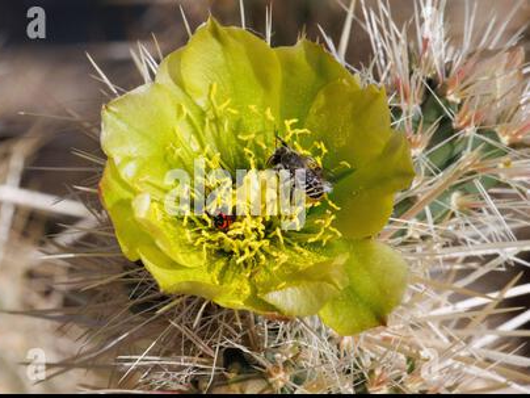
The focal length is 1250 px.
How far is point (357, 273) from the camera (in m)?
0.179
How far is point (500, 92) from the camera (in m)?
0.206
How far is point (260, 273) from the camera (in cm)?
18.9
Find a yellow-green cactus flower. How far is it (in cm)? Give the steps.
Position in the image: (244, 134)
Endpoints: (137, 89), (404, 287)
Apparent size = √((404 - 137)² + (287 - 89)²) = 332 px
True size ≈ 5.0 cm
Depth = focal length × true size / apparent size = 1250 × 5.0 / 332 = 18.8 cm
